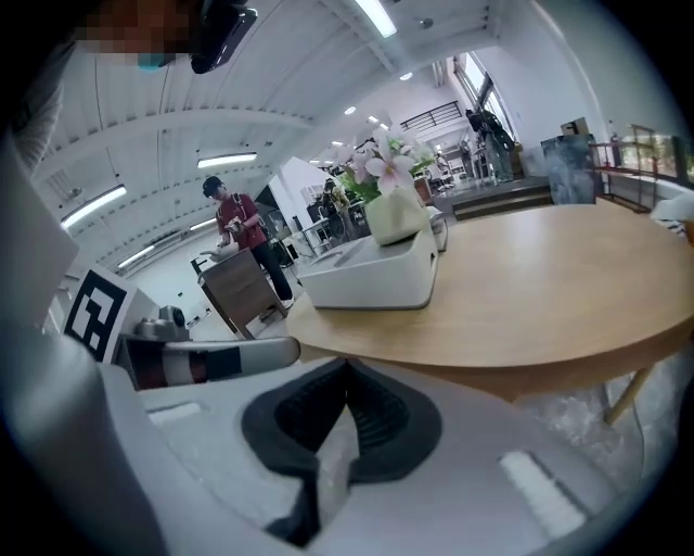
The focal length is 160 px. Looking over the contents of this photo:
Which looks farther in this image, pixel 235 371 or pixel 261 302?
pixel 261 302

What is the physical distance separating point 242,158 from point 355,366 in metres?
3.82

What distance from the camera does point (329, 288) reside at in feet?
0.98

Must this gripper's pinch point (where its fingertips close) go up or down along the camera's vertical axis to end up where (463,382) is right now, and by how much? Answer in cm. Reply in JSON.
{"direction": "down", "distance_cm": 5.2}

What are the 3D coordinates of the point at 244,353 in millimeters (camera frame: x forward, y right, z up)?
(104, -77, -57)

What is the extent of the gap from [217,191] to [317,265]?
66.30 inches

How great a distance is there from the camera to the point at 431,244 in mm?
275

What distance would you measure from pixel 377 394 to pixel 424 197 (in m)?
2.91

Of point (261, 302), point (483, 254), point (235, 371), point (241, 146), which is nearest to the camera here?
point (235, 371)

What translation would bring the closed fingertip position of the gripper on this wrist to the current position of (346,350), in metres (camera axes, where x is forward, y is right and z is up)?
(0.104, 0.005, -0.046)

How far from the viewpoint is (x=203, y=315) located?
4.28 m

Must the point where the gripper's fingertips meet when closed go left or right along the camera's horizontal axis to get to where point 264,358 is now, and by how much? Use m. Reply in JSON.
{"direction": "left", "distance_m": 0.059}

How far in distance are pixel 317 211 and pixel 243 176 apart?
7.085 ft

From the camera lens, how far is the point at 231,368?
0.308ft

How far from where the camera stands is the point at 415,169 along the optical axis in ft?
0.72

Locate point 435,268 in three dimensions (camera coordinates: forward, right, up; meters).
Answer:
(0.283, 0.163, 0.016)

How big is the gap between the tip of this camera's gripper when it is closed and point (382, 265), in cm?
13.7

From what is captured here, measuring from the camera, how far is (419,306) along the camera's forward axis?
21.8 centimetres

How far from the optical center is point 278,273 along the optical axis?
170.8 cm

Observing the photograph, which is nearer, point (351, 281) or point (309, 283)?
point (351, 281)

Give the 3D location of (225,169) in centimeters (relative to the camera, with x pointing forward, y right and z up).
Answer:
(278.9, -279.5, 243.7)

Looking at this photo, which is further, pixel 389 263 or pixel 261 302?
pixel 261 302

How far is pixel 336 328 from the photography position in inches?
10.43

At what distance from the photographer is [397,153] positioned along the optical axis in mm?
196

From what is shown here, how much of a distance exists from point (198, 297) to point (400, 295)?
20.966 feet

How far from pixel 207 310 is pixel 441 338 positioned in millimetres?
6470

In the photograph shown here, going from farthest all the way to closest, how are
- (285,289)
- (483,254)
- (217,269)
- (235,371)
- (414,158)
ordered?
(285,289), (217,269), (483,254), (414,158), (235,371)
